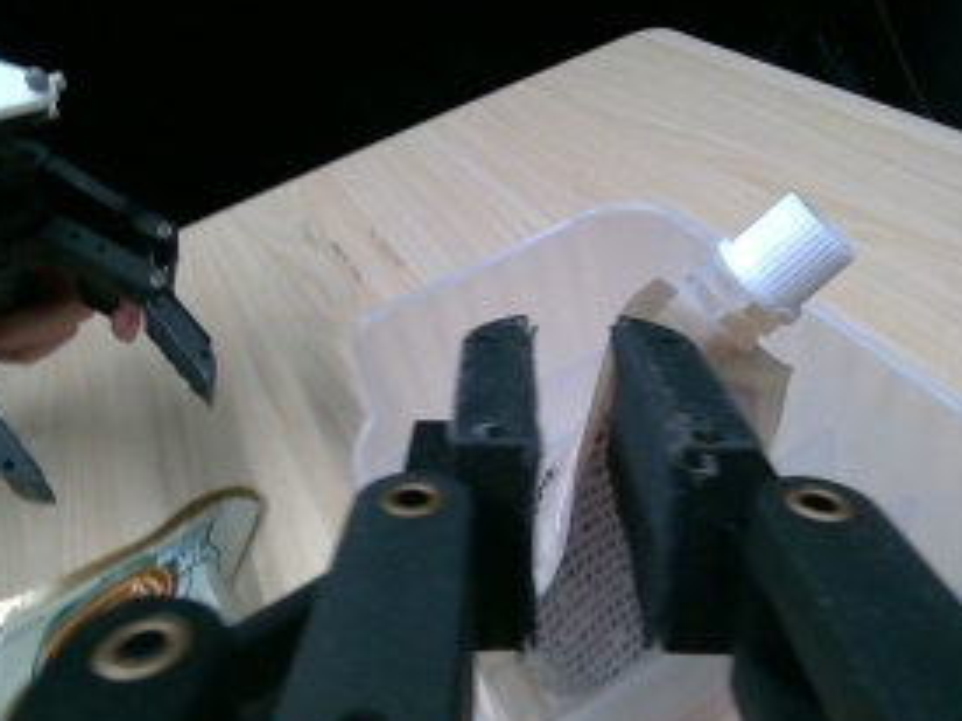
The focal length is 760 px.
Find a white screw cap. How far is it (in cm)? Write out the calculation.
Location: (788, 257)
Endpoints: (748, 290), (820, 218)
Span in pixels = sqrt((820 - 748)**2 + (290 - 218)**2) = 102 px
Real span ~ 1.7 cm
Depth = focal length * real span / span in pixels = 760 * 1.7 / 102 = 12.7 cm
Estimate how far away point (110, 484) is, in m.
0.367
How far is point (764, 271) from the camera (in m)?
0.136
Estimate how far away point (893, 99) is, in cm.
137.1
